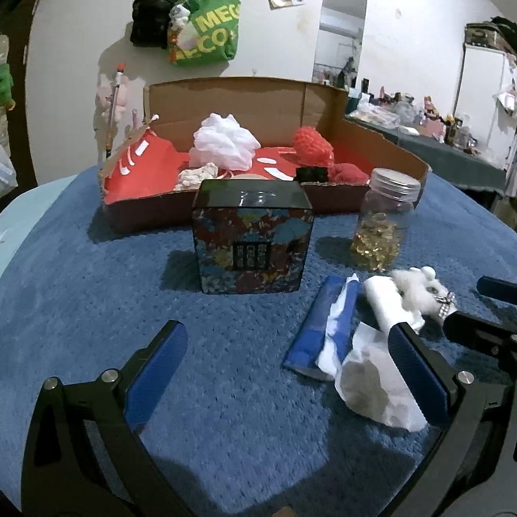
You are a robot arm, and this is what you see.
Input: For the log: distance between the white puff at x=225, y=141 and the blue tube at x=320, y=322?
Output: 0.255 m
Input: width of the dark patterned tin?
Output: 0.067 m
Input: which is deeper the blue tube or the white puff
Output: the white puff
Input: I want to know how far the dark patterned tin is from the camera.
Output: 0.136 m
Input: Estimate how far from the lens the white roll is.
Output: 0.145 m
